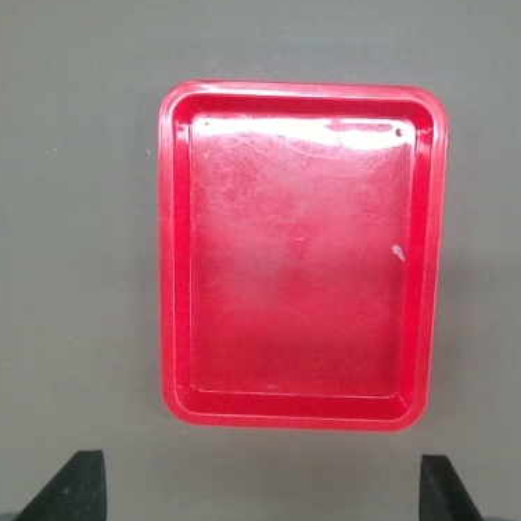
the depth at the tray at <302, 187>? About 0.524 m
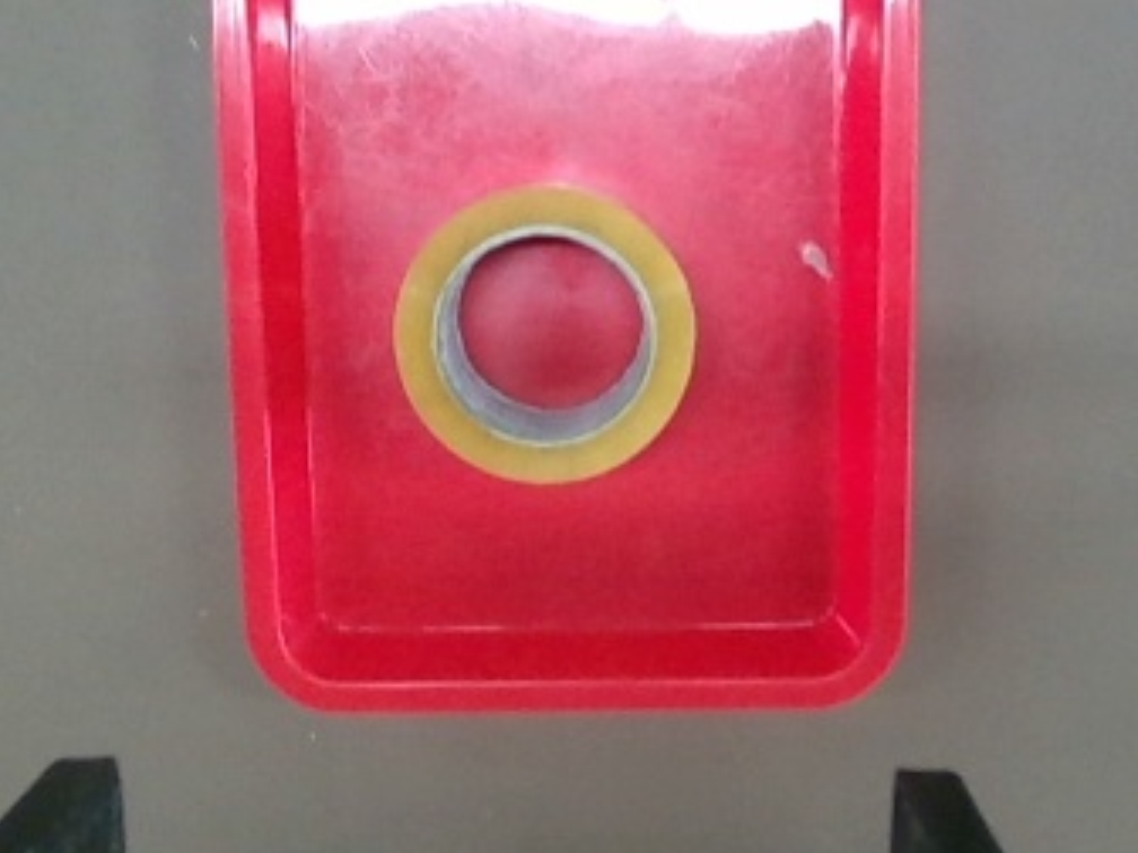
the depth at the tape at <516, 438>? About 0.491 m
